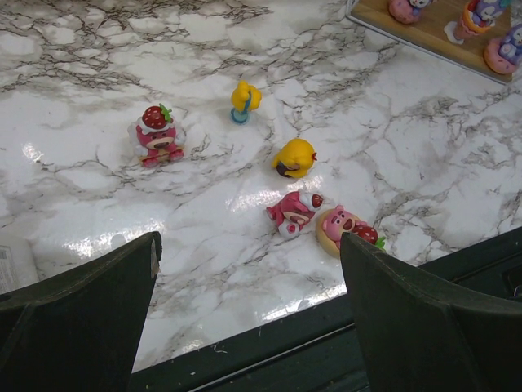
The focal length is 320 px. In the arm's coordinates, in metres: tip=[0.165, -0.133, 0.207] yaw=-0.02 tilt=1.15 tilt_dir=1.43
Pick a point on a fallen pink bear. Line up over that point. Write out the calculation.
Fallen pink bear: at (294, 211)
Spot straight below the gripper: (208, 264)
Gap right in the image ≈ 0.079 m
Gap up in the image ≈ 0.050 m
Image right, in the arm's axes = (cos(yaw), sin(yaw)) = (cos(-0.02), sin(-0.02)) = (1.000, -0.020)
Image up, in the arm's axes = (-sin(yaw), cos(yaw)) = (0.020, 1.000)
Move = gap right · image right + gap up · image up = 0.079 · (1.000, -0.020) + 0.050 · (0.020, 1.000) = (0.080, 0.048) m
New position = tip + move = (0.165, -0.133) + (0.080, 0.048) = (0.245, -0.085) m
Length of the move = √(0.080² + 0.048²) = 0.093 m
Already lined up (within 0.02 m)? 0.093 ≥ 0.02, so no
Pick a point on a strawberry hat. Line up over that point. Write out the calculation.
Strawberry hat: at (154, 118)
Spot straight below the gripper: (208, 264)
Gap right in the image ≈ -0.059 m
Gap up in the image ≈ 0.122 m
Image right, in the arm's axes = (cos(yaw), sin(yaw)) = (cos(-0.02), sin(-0.02)) = (1.000, -0.020)
Image up, in the arm's axes = (-sin(yaw), cos(yaw)) = (0.020, 1.000)
Move = gap right · image right + gap up · image up = -0.059 · (1.000, -0.020) + 0.122 · (0.020, 1.000) = (-0.057, 0.123) m
New position = tip + move = (0.165, -0.133) + (-0.057, 0.123) = (0.108, -0.010) m
Length of the move = √((-0.057)² + 0.123²) = 0.136 m
Already lined up (within 0.02 m)? 0.136 ≥ 0.02, so no
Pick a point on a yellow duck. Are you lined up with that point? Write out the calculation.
Yellow duck: at (295, 157)
Spot straight below the gripper: (208, 264)
Gap right in the image ≈ 0.080 m
Gap up in the image ≈ 0.107 m
Image right, in the arm's axes = (cos(yaw), sin(yaw)) = (cos(-0.02), sin(-0.02)) = (1.000, -0.020)
Image up, in the arm's axes = (-sin(yaw), cos(yaw)) = (0.020, 1.000)
Move = gap right · image right + gap up · image up = 0.080 · (1.000, -0.020) + 0.107 · (0.020, 1.000) = (0.082, 0.105) m
New position = tip + move = (0.165, -0.133) + (0.082, 0.105) = (0.247, -0.028) m
Length of the move = √(0.082² + 0.105²) = 0.133 m
Lined up (within 0.02 m)? 0.133 ≥ 0.02, so no
